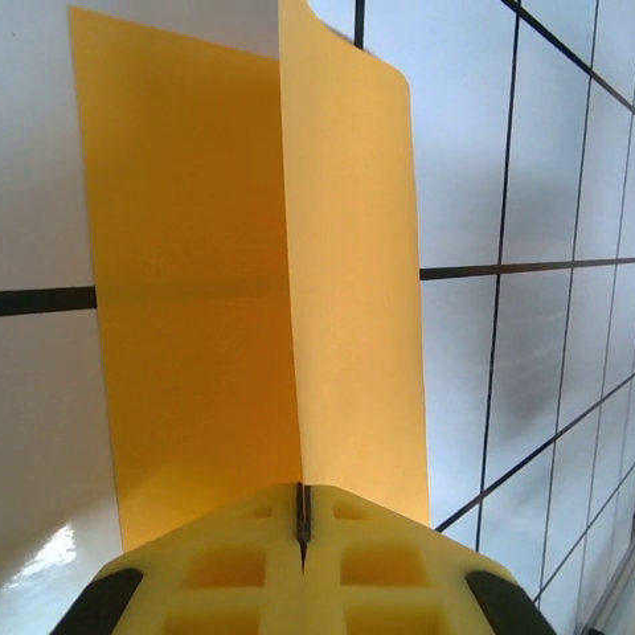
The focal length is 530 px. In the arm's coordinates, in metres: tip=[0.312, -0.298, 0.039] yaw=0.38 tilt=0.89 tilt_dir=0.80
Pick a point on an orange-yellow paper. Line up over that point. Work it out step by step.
Orange-yellow paper: at (233, 400)
Going straight down, the gripper lands at: (201, 465)
Gap right in the picture ≈ 0.008 m
Gap up in the picture ≈ 0.013 m
Picture right, in the arm's axes = (cos(yaw), sin(yaw)) = (cos(0.38), sin(0.38)) = (0.929, 0.371)
Picture up, in the arm's axes = (-sin(yaw), cos(yaw)) = (-0.371, 0.929)
Move = gap right × picture right + gap up × picture up = 0.008 × (0.929, 0.371) + 0.013 × (-0.371, 0.929) = (0.003, 0.015) m
Target = tip + move = (0.312, -0.298) + (0.003, 0.015) = (0.315, -0.283) m
Distance to move = √(0.003² + 0.015²) = 0.015 m
Lined up to begin with (within 0.02 m)? 0.015 < 0.02, so yes
